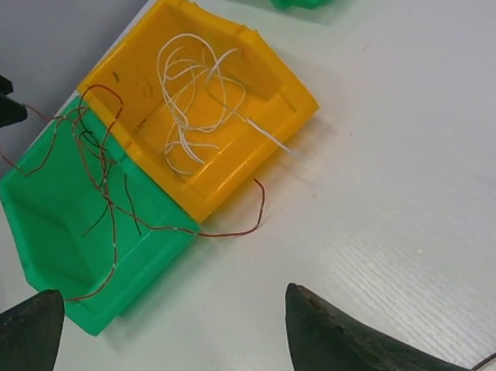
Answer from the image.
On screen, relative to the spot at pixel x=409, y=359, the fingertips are higher.
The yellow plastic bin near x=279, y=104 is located 20 cm from the end effector's fingertips.
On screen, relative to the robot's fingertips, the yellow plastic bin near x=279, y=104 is higher.
